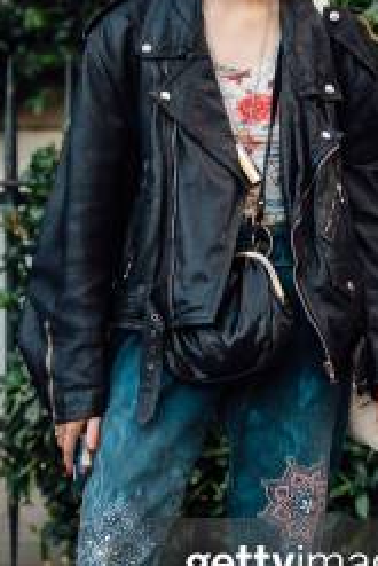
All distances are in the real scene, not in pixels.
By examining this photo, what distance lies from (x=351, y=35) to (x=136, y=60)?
16.1 inches

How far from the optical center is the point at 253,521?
3981 mm

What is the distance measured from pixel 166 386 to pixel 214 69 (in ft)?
1.85

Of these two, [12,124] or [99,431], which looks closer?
[99,431]

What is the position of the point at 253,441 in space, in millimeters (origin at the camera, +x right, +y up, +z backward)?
(115, -283, -3976)

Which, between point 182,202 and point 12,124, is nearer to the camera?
point 182,202

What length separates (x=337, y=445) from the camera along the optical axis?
4157mm

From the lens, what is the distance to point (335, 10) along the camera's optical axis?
4.10 m

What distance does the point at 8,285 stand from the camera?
591 cm

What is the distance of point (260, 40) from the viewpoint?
3.99m

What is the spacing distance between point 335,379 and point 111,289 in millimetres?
432

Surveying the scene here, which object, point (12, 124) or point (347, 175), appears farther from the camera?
point (12, 124)

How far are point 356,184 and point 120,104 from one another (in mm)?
453

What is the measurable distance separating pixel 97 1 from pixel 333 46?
4121 mm

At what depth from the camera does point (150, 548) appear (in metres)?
3.90

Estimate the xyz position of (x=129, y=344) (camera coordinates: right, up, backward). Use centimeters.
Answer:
(-11, -11, -396)

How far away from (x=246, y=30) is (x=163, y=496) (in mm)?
842

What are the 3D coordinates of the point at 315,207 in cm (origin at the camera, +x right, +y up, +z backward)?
(22, 13, -389)

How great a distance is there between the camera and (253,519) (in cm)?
398

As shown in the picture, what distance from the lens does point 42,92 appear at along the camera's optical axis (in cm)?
828

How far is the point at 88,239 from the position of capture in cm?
393
